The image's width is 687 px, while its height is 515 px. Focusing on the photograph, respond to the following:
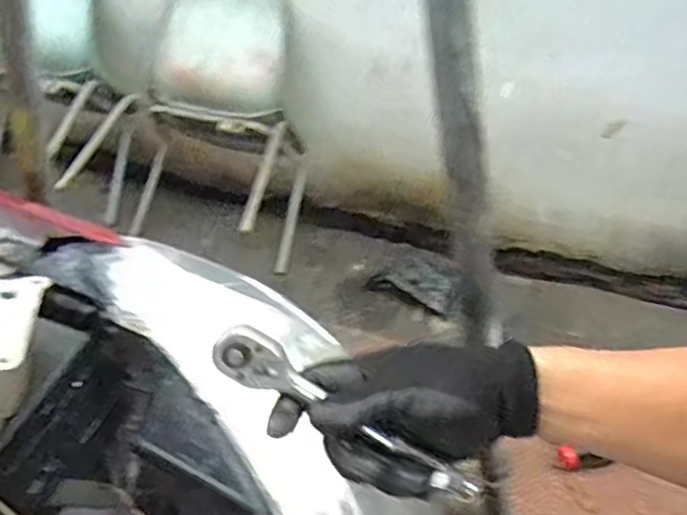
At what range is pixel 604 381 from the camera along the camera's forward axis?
1.414ft

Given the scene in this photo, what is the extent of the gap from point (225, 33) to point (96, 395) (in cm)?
159.2

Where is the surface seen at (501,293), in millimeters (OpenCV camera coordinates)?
(489, 111, 2053)

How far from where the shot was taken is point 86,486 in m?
0.702

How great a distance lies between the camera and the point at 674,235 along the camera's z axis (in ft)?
7.181

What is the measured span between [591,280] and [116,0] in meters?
1.871

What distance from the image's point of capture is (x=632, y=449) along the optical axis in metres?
0.433

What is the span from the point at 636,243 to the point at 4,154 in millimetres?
2182

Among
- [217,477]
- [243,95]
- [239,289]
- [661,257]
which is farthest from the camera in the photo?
[661,257]

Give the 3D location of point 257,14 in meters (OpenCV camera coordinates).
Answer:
(-0.247, -0.700, 1.916)

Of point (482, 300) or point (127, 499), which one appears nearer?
point (127, 499)

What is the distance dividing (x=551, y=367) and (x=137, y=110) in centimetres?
199.9

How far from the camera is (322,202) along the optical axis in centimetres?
242.1

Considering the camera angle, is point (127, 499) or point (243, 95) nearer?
point (127, 499)

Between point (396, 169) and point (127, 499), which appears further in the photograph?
point (396, 169)

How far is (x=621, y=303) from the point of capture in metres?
2.095

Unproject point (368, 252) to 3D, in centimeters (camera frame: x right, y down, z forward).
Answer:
(8.7, -1.9, 230.5)

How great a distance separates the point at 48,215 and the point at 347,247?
164.5cm

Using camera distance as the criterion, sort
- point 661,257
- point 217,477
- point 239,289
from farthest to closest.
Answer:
point 661,257 → point 239,289 → point 217,477

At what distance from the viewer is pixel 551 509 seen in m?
1.544

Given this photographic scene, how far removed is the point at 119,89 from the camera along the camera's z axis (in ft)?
7.079

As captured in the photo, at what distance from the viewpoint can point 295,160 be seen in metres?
2.073

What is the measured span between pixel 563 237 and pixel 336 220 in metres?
0.802
